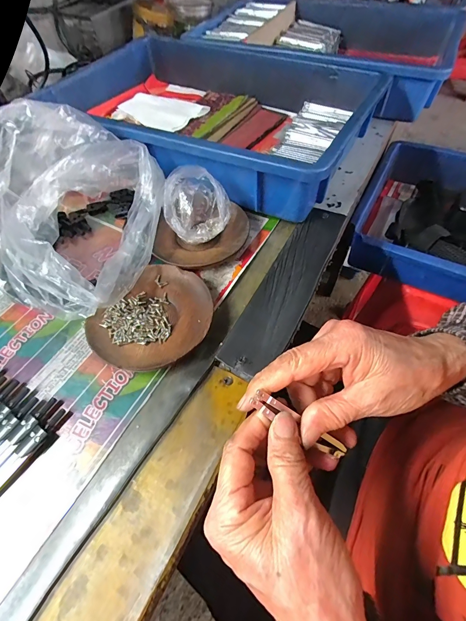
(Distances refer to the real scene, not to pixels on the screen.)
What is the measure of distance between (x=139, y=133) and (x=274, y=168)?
16.5 cm

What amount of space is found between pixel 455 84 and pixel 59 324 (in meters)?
2.820

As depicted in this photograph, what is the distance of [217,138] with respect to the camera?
46.8cm

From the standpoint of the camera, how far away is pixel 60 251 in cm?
35.7

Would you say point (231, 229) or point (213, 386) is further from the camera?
point (231, 229)

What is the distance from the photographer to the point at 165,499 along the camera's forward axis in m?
0.217

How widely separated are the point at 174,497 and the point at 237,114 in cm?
51.3

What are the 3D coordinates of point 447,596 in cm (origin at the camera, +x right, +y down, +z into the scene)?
(13.1, 17.5, 18.7)

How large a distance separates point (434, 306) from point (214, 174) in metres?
0.388

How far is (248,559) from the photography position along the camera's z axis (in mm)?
155

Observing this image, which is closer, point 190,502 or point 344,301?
point 190,502

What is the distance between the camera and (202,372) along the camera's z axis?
0.265m

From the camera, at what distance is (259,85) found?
1.688ft

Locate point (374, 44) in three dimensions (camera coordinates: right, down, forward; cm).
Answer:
(29.7, -55.7, 64.3)

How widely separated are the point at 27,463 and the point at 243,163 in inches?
12.63

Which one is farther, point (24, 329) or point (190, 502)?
point (24, 329)

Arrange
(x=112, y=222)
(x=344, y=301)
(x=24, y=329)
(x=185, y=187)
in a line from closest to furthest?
1. (x=24, y=329)
2. (x=185, y=187)
3. (x=112, y=222)
4. (x=344, y=301)

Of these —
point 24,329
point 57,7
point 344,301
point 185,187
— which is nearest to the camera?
point 24,329

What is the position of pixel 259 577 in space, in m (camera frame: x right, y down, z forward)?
(0.013, 0.130, 0.149)

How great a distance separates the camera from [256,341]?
10.74 inches

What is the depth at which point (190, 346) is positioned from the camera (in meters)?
0.264

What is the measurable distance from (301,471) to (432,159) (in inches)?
24.37

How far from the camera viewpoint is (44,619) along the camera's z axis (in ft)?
0.605
